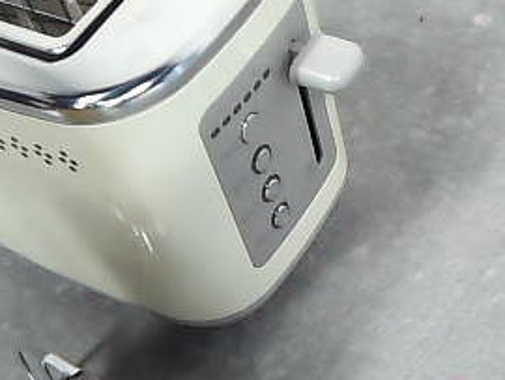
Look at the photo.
Would a gripper entering from the left border of the photo reach the toaster sooner than one entering from the right border?
Yes.
If the goal is to get the toaster nearer the photo's vertical midline, should I tap its left or right side?
Left.
